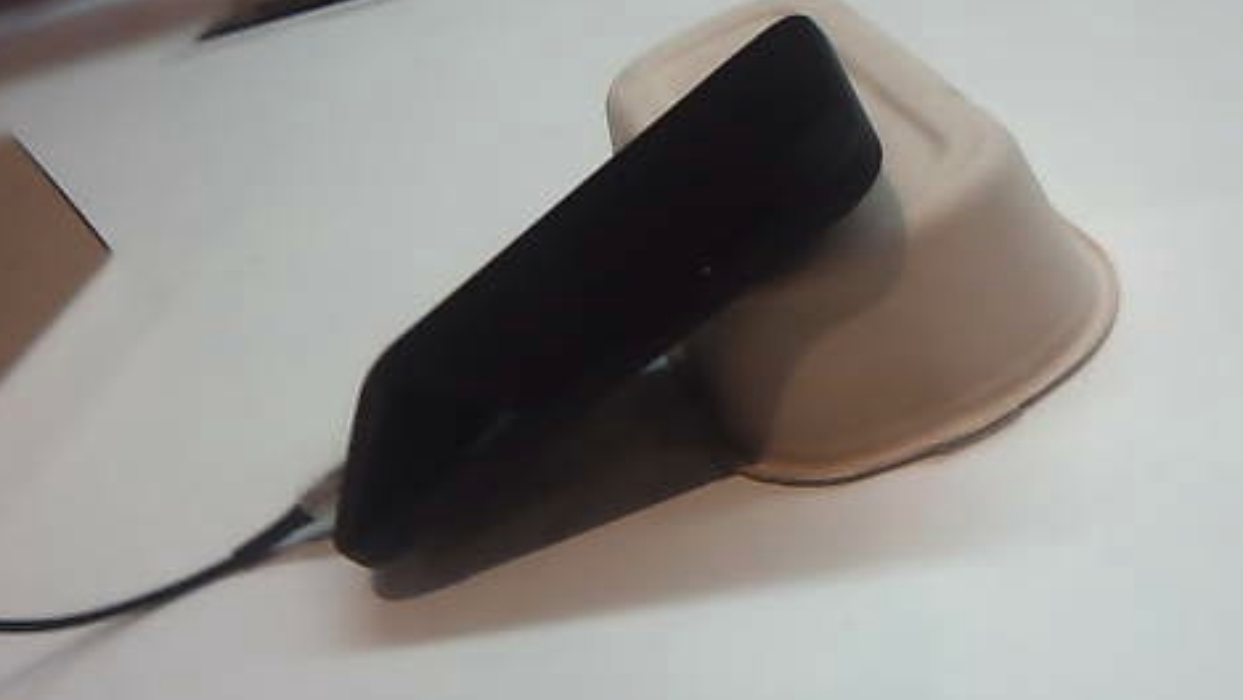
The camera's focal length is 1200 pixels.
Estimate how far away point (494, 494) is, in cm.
32.3
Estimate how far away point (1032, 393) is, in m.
0.29
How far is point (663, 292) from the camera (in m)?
0.27
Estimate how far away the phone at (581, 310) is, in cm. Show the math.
Actual size ≈ 16.7 cm
Opposite edges: (337, 517), (849, 84)
Size in pixels = √((849 - 337)² + (517 - 84)²) = 671 px
Depth = focal length × actual size / size in pixels = 1200 × 16.7 / 671 = 29.9 cm
